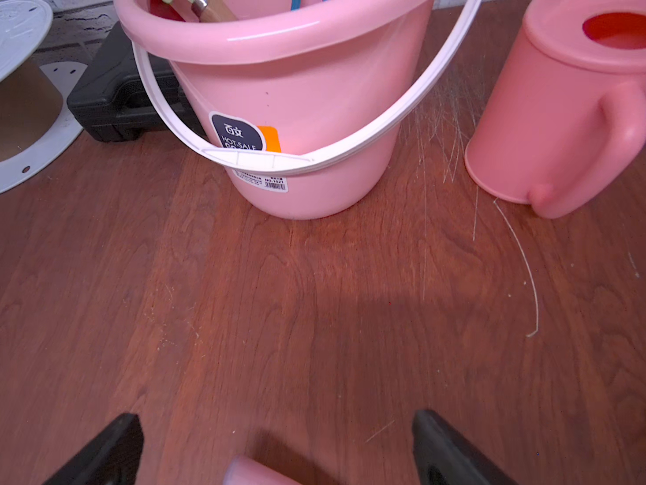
Find: distance between gripper tips and the pink bucket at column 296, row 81. -> Around 148 mm to the pink bucket.
From the wrist cam's point of view, where is the pink watering can relative to the gripper's aim, horizontally and vertically? -> Translate 175 mm to the right and 108 mm up.
What's the forward offset of the pink watering can from the fingertips along the tool axis? -> 132 mm along the approach axis.
